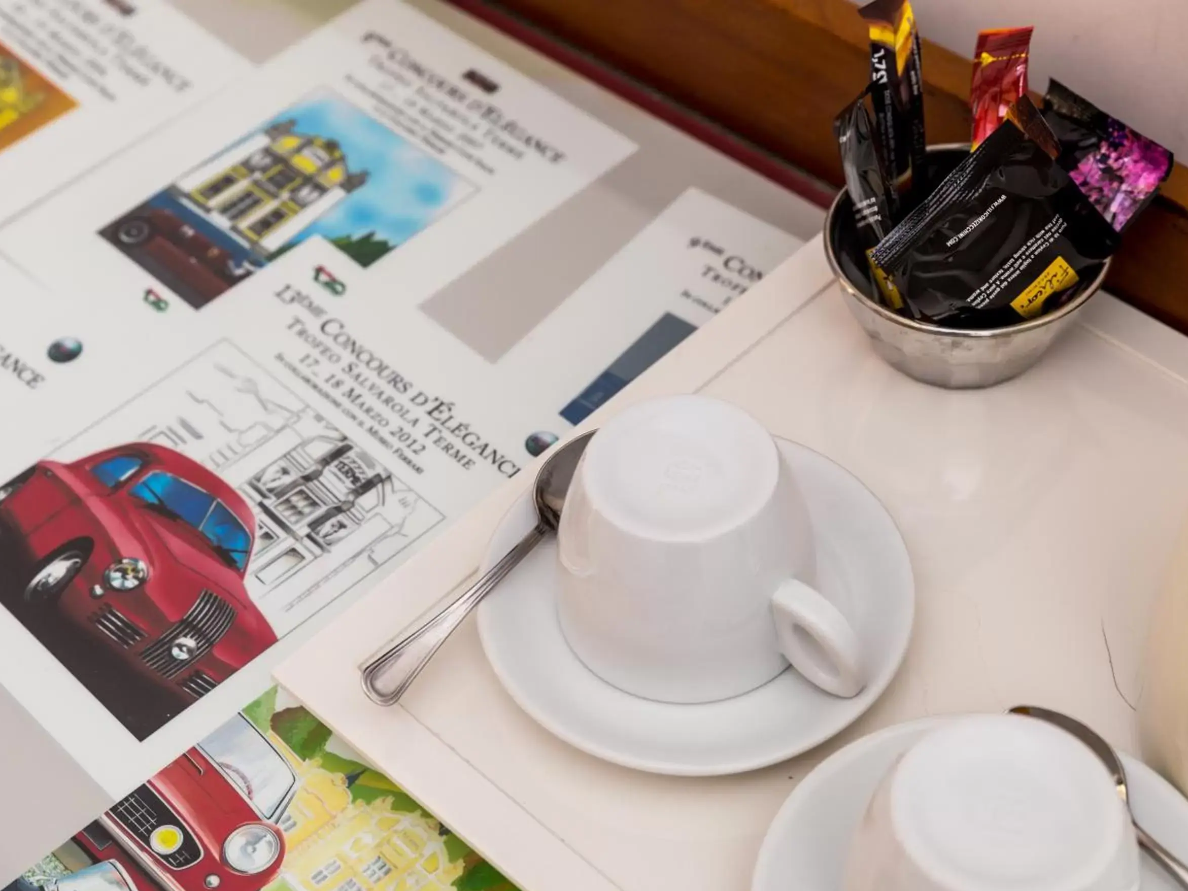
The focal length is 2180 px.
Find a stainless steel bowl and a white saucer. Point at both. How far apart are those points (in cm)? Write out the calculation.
Stainless steel bowl: at (949, 343), depth ≈ 79.2 cm
White saucer: at (730, 721), depth ≈ 72.9 cm
Difference across the image ≈ 15.8 cm
Depth difference = 79.2 − 72.9 = 6.3 cm
Straight-line distance = √(difference across the image² + depth difference²) = √(15.8² + 6.3²) = 17.0 cm
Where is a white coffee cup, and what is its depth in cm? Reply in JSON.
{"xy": [693, 560], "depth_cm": 68.5}
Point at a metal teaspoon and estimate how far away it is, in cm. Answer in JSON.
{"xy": [451, 613], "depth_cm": 75.4}
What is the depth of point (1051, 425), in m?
0.807
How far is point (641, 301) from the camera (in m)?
0.929
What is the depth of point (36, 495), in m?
0.894
